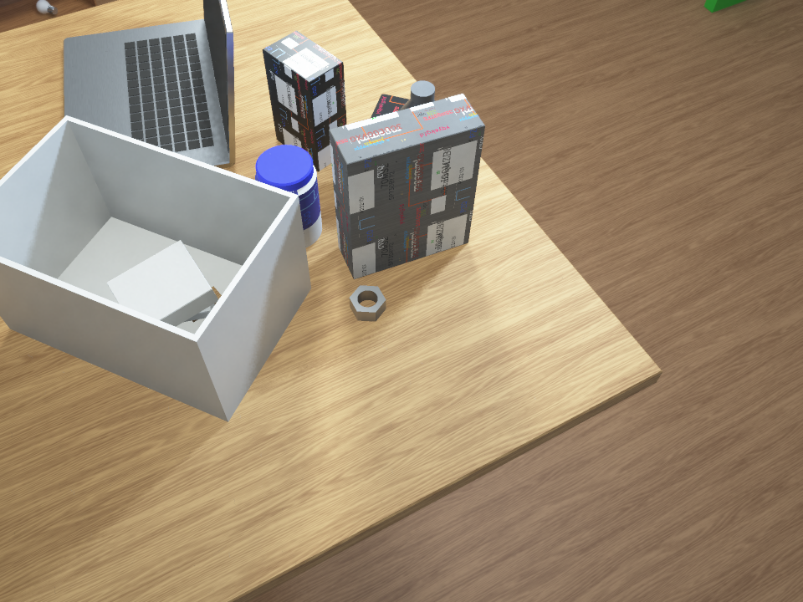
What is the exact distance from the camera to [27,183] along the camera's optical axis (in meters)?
0.831

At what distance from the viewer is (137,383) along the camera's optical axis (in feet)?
2.808

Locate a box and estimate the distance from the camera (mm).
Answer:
(305,94), 946 mm

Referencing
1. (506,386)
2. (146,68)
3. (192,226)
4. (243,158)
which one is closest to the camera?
(506,386)

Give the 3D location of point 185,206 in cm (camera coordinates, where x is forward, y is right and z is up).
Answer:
(89.6, -25.8, 11.3)

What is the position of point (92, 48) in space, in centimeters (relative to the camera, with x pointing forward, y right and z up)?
(117.8, -48.6, 39.8)

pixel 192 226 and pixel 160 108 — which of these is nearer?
pixel 192 226

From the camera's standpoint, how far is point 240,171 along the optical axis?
1.048 meters

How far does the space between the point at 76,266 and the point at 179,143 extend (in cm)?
23.3

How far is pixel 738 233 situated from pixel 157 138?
5.782 ft

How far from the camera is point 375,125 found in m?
0.811

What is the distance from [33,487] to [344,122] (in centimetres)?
58.7

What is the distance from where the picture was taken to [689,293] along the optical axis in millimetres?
2082

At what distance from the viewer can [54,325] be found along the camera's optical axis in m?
0.819

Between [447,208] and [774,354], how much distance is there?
143.9 centimetres

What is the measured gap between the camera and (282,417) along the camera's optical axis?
0.835 m

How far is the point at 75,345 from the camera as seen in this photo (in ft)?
2.764

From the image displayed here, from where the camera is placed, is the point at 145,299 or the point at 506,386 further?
the point at 506,386
